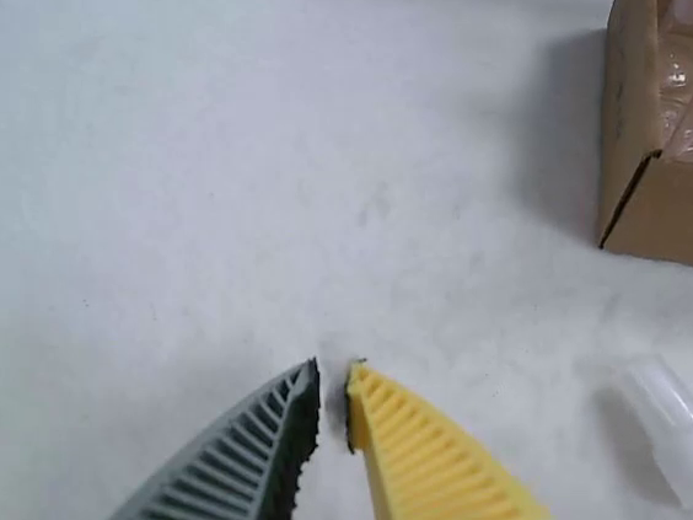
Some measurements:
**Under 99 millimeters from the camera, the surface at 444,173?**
no

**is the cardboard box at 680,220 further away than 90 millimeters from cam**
yes

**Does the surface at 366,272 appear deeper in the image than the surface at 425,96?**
no

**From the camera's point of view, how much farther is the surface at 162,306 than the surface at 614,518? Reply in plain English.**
Seen from the camera, the surface at 162,306 lies further off than the surface at 614,518 by about 46 millimeters.

